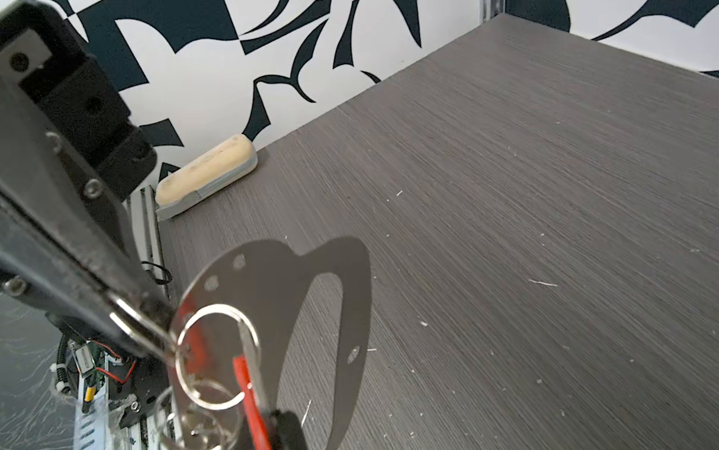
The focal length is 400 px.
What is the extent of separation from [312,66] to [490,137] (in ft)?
1.100

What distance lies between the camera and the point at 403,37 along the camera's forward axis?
783mm

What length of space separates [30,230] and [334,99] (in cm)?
74.2

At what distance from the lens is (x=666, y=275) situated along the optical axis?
423mm

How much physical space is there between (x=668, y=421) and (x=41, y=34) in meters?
0.443

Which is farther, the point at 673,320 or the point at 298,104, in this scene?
the point at 298,104

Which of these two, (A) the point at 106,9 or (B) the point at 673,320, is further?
(A) the point at 106,9

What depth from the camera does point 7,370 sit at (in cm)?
45.7

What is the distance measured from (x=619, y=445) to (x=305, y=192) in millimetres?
402

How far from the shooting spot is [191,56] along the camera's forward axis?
0.597 meters

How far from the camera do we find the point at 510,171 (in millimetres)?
537

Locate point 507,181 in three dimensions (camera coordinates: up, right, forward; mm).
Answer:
(50, 167, 525)

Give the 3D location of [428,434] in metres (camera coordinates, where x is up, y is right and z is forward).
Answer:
(-0.162, 0.051, 0.361)

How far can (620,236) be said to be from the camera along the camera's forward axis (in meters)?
0.456

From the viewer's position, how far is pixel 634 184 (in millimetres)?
494

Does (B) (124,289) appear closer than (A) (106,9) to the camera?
Yes

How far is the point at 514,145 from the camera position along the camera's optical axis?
0.563 meters

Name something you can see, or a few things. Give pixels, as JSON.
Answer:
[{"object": "small ring", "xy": [185, 385]}]
